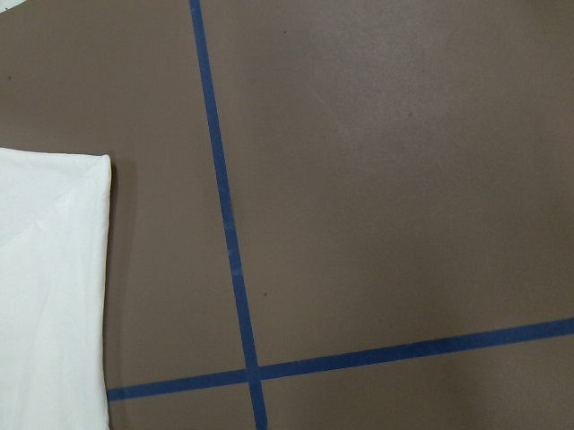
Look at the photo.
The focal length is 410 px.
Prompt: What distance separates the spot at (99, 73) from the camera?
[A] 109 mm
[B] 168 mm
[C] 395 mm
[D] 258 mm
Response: C

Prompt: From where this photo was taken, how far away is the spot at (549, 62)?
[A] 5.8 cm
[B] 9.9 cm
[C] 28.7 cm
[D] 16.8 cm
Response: C

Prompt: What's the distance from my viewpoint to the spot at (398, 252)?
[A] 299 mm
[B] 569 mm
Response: A

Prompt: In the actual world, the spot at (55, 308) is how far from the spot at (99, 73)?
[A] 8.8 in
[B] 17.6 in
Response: A

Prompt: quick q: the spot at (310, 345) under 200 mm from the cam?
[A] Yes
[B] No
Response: B

